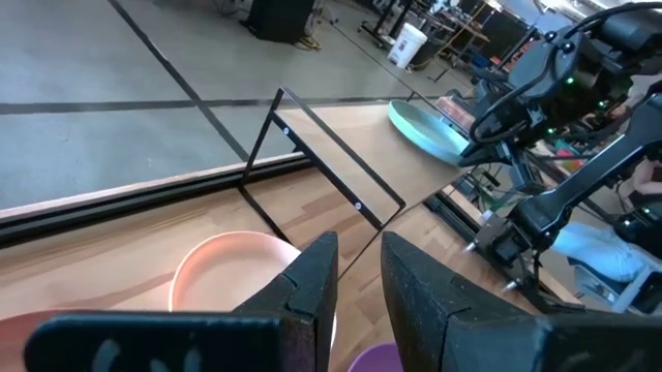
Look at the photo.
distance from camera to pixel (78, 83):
1.8 metres
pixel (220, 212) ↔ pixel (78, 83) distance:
1.9 metres
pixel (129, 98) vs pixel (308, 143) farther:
Pixel (129, 98)
